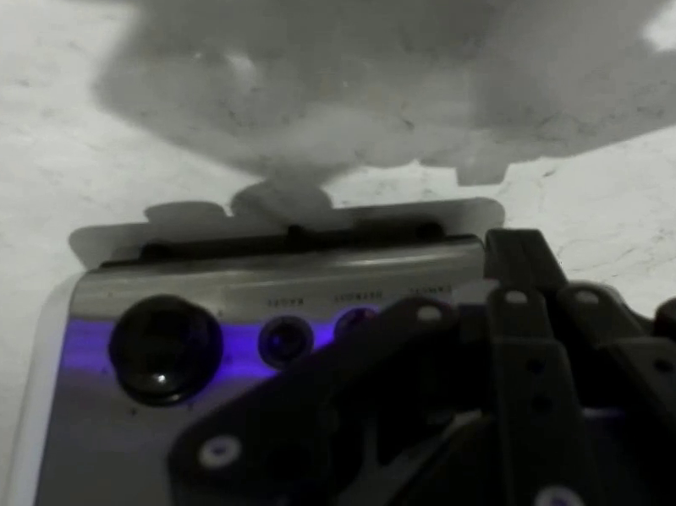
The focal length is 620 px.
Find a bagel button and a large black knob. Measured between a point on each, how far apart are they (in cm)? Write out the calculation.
Bagel button: at (285, 341), depth ≈ 18.6 cm
Large black knob: at (165, 350), depth ≈ 16.8 cm
Gap in the image plane ≈ 2.9 cm
Depth gap = 18.6 - 16.8 = 1.8 cm
Distance = √(gap in the image plane² + depth gap²) = √(2.9² + 1.8²) = 3.4 cm
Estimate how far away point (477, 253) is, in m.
0.212
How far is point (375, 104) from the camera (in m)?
0.174
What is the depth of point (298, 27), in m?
0.146
